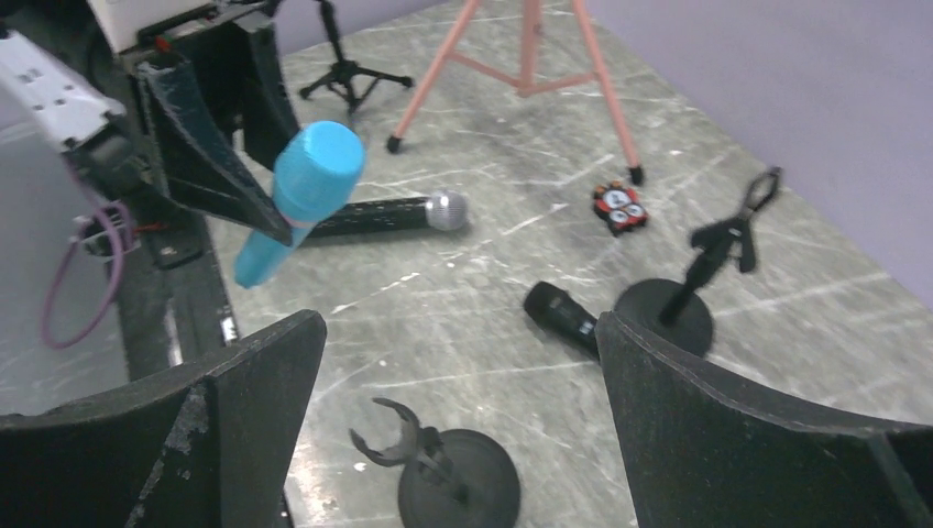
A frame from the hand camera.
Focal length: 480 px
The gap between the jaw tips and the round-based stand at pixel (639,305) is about 42.8 centimetres.
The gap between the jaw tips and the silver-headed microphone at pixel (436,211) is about 43.4 centimetres.
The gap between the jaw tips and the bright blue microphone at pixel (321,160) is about 14.8 centimetres.
